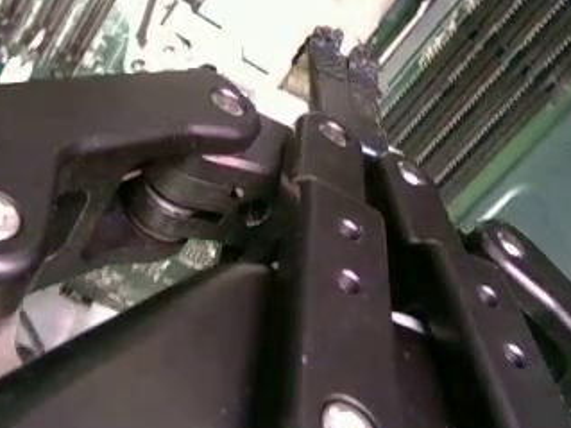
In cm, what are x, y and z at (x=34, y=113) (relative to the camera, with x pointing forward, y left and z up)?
(8.6, 3.1, 1.2)

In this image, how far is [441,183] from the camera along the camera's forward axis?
0.235 meters

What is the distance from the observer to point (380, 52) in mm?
205

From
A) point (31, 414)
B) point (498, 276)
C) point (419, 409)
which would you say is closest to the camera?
point (31, 414)

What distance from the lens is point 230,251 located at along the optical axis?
115 millimetres

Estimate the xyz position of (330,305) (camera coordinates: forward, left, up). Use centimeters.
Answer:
(7.8, -0.5, -1.0)

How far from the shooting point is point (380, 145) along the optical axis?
5.09 inches

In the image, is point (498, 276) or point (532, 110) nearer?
point (498, 276)

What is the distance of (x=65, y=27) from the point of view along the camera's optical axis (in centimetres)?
20.0

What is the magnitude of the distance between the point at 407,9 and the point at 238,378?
148 millimetres

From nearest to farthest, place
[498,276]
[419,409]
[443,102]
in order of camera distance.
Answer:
[419,409] → [498,276] → [443,102]

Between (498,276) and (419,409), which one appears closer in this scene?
(419,409)

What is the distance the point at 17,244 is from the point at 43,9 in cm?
14.7

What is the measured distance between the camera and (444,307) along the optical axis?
92 millimetres

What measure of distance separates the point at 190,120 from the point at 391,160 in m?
0.040

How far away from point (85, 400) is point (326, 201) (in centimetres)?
4.4

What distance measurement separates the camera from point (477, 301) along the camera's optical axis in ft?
0.305

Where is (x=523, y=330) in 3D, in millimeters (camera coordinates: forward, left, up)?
(93, -30, -15)

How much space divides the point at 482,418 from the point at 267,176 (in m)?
0.049

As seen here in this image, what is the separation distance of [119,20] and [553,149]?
0.138 meters

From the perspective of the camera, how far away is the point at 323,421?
6.4 cm

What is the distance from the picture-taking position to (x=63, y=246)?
3.74 inches

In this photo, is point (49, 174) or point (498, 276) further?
point (498, 276)
